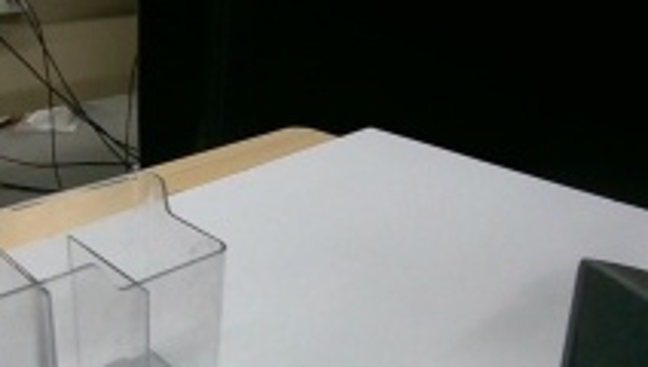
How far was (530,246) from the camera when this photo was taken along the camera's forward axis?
424 mm

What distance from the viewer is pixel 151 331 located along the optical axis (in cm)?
27.5

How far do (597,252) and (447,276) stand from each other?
86 millimetres

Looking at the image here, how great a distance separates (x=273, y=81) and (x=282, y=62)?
4.9 centimetres

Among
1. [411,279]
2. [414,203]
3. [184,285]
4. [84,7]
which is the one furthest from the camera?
[84,7]

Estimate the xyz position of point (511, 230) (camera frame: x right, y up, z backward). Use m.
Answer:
(0.116, -0.031, -0.441)

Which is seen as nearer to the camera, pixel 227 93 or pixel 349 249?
pixel 349 249

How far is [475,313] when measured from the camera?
369mm

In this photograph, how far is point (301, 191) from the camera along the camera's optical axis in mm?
536

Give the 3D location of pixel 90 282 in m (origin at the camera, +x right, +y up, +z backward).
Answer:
(-0.093, -0.039, -0.251)

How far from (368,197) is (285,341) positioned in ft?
0.58

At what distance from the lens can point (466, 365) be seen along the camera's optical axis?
332 mm

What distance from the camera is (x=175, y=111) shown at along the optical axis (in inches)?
61.99

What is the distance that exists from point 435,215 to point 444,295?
0.311 feet

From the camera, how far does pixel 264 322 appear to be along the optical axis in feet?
1.25

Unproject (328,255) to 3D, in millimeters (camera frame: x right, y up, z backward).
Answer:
(2, -48, -443)

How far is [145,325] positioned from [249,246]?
7.90 inches

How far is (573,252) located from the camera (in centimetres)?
41.1

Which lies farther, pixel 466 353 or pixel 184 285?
pixel 466 353

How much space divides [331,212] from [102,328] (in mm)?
258

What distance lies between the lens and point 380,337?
14.08 inches

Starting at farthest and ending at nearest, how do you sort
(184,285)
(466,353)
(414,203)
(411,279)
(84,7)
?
1. (84,7)
2. (414,203)
3. (411,279)
4. (466,353)
5. (184,285)

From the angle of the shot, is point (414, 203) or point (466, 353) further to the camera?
point (414, 203)
